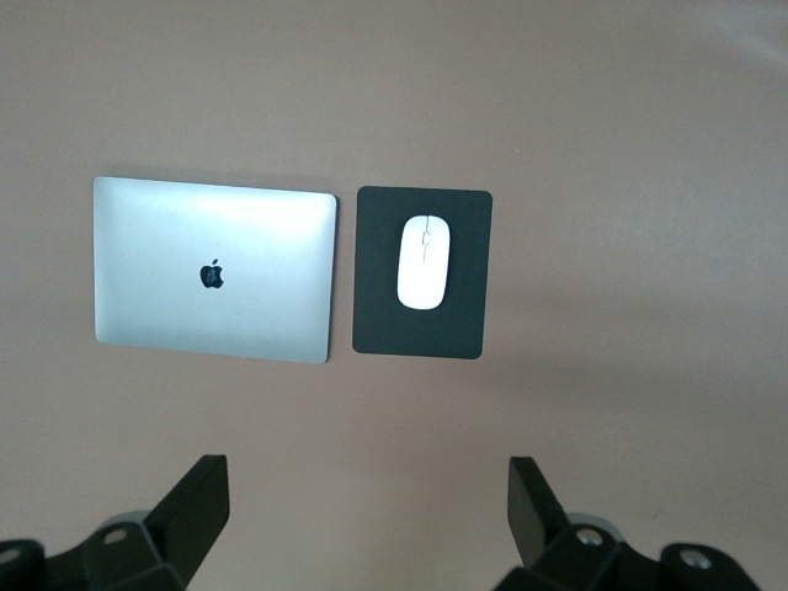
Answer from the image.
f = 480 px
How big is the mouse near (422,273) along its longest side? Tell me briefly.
The length of the mouse near (422,273) is about 11.3 centimeters.

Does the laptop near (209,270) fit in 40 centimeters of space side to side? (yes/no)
Yes.

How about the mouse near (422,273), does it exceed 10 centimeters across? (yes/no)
No.

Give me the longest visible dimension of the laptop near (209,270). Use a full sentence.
The longest measurement of the laptop near (209,270) is around 30.3 centimeters.

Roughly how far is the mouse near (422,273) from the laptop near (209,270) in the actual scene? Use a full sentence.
The distance separating the mouse near (422,273) and the laptop near (209,270) is roughly 26.5 centimeters.

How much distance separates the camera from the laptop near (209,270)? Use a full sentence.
The z-distance from the camera to the laptop near (209,270) is 59.4 centimeters.

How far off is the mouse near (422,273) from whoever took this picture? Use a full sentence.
Judging by eye, the mouse near (422,273) is 57.3 centimeters from the camera.

